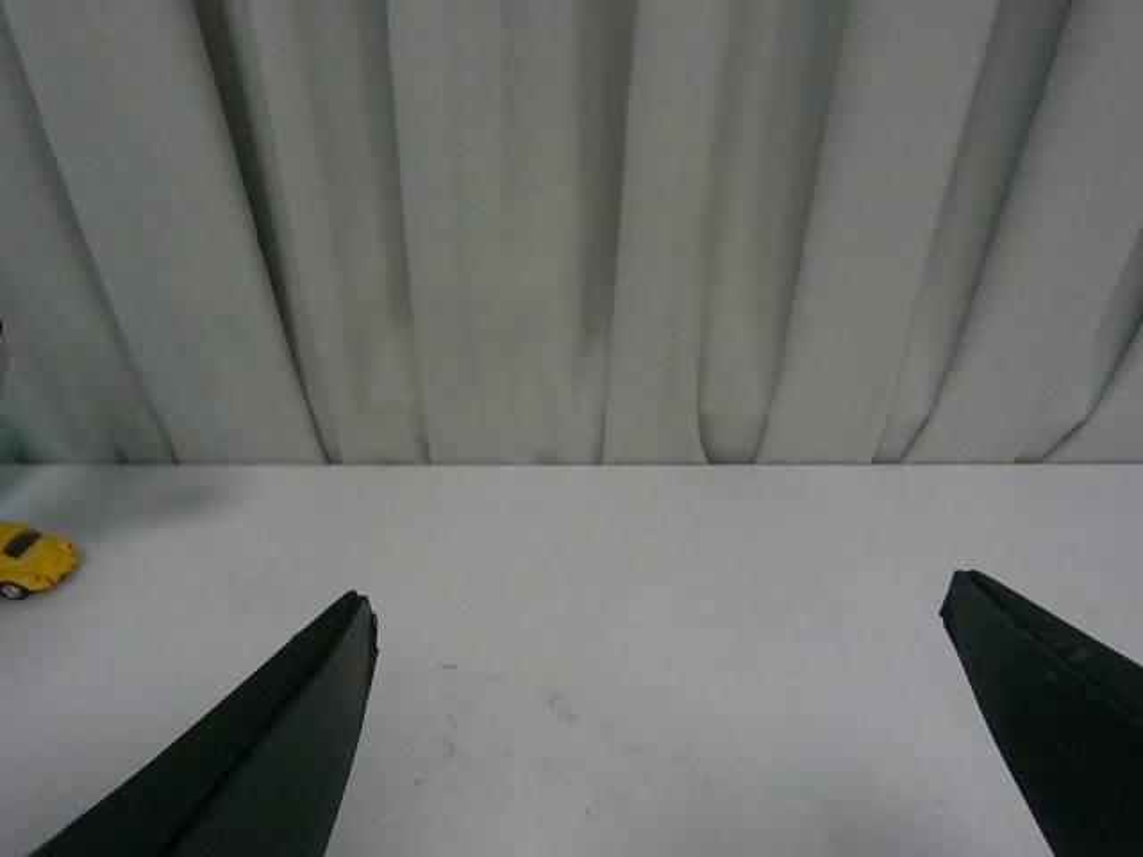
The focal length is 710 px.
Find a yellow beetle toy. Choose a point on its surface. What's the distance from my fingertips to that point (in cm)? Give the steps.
Where the fingertips would meet: at (627, 596), depth: about 10.0 cm
Yellow beetle toy: at (34, 556), depth: about 46.7 cm
Forward = object depth - fingertip depth = 46.7 - 10.0 = 36.7 cm
Right of the fingertips: about -36.4 cm
Down from the fingertips: about 5.7 cm
Distance = sqrt(forward^2 + right^2 + down^2) = sqrt(36.7^2 + (-36.4)^2 + 5.7^2) = 52.0 cm
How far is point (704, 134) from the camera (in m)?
0.429
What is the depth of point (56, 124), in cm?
43.2
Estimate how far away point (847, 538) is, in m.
0.523
